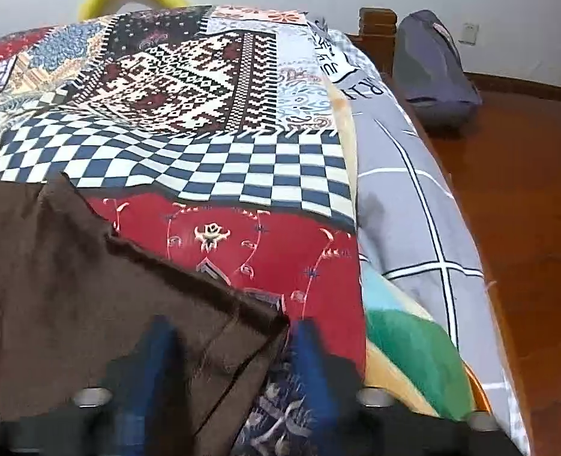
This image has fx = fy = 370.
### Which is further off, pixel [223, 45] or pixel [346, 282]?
pixel [223, 45]

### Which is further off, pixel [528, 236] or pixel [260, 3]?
pixel [260, 3]

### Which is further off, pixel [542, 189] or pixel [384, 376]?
pixel [542, 189]

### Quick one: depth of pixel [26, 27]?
1.002 m

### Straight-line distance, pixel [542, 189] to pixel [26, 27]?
1.918 m

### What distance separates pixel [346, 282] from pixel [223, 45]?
0.342 m

